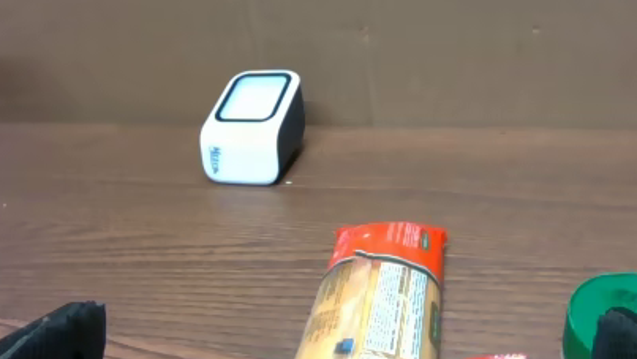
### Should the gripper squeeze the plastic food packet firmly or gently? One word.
Gently

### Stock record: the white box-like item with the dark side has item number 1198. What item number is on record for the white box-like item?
Its item number is 1198.

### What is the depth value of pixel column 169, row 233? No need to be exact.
49 cm

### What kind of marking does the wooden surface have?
Dark horizontal wood grain

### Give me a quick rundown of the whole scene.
A brown wooden surface holds a white and dark box-like item at the back and a red-ended packet with printed text nearer the camera. A green round object is at the right edge, with a bit of something red at the bottom. Dark gripper tips show at the lower left and right.

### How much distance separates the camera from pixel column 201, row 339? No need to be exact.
36 cm

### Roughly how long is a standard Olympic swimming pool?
50 metres

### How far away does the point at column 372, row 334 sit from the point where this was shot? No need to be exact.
30 cm

